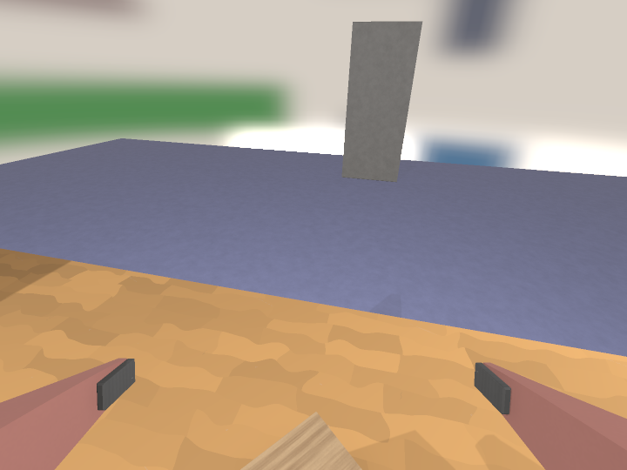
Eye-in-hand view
less depth (the surface at column 438, row 360 vs the surface at column 100, row 432): The surface at column 100, row 432.
3D distance between the surface at column 97, row 218 and the surface at column 233, row 276: 144.5 centimetres.
the surface at column 495, row 456 camera distance: 19.6 centimetres.
the surface at column 233, row 276 vs the surface at column 518, row 452 farther: The surface at column 233, row 276.
